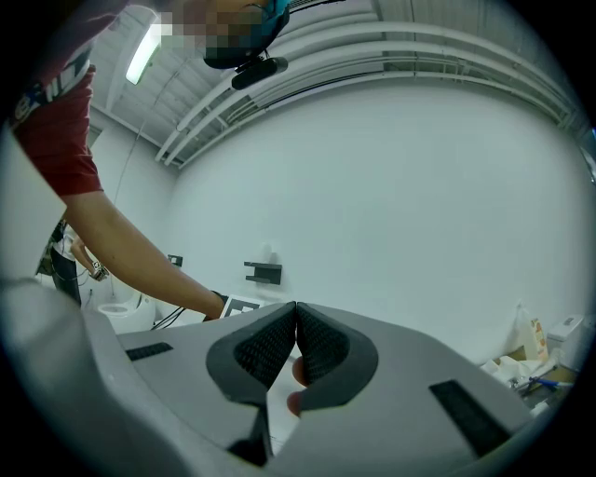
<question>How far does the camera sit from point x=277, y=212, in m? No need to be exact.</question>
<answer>It's roughly 0.75 metres from the lens.</answer>
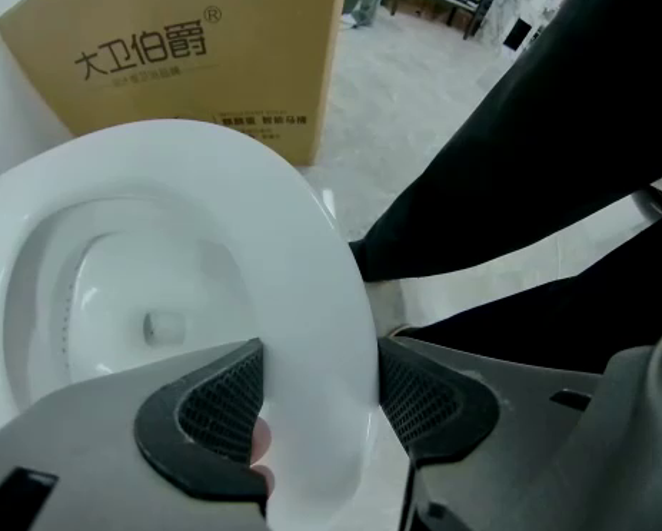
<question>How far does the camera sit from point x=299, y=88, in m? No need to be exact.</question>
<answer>It's roughly 0.36 metres from the lens.</answer>
